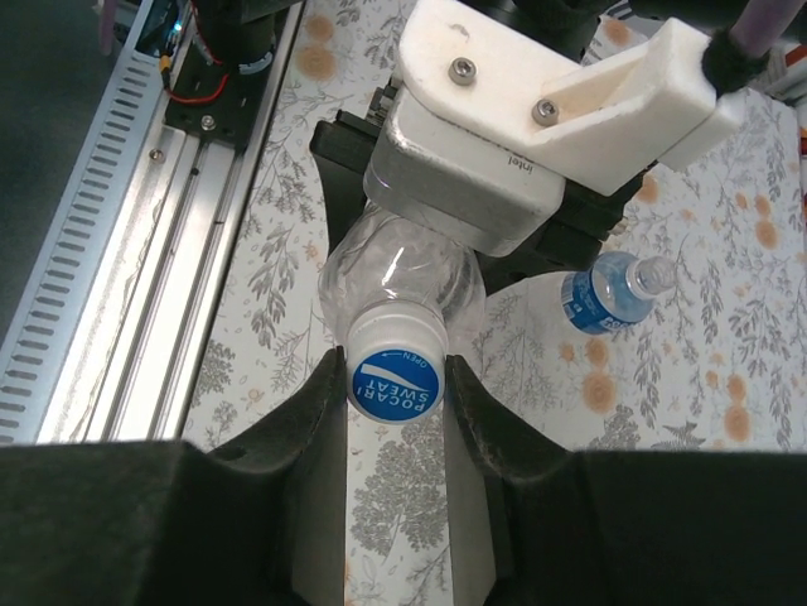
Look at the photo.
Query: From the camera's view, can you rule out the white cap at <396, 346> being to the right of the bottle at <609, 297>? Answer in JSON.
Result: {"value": "yes"}
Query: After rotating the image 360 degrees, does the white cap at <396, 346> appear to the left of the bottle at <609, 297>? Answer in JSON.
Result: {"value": "yes"}
